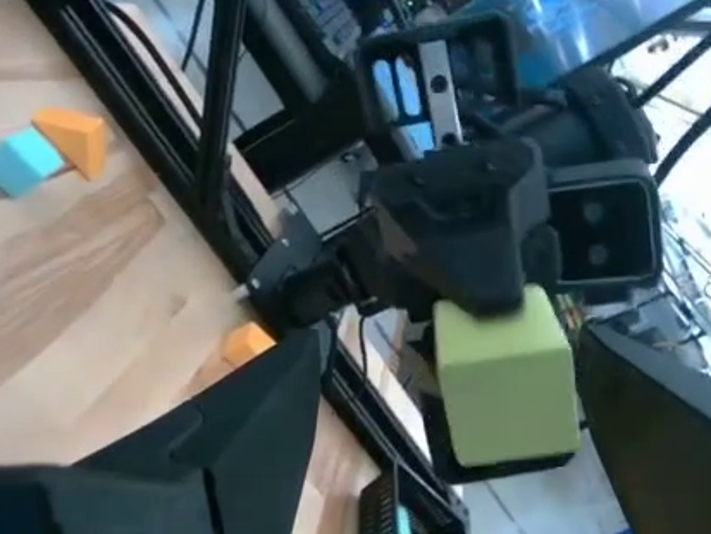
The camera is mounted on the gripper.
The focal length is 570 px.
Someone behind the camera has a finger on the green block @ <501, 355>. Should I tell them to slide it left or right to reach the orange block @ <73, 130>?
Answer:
left
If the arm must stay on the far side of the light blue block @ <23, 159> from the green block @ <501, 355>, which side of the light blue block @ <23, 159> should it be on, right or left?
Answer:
left
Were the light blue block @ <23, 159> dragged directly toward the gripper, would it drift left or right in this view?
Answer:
right
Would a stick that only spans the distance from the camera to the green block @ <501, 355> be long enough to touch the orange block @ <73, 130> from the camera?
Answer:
no
